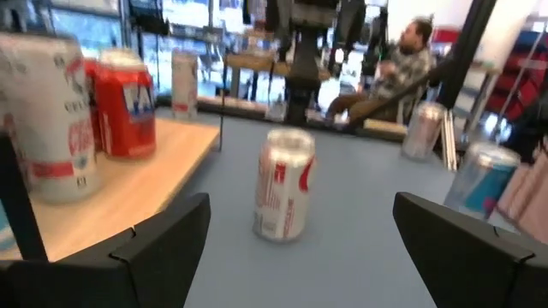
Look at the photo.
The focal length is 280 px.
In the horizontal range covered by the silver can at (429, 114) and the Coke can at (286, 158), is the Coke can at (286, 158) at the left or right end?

Left

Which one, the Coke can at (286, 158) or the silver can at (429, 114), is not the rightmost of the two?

The Coke can

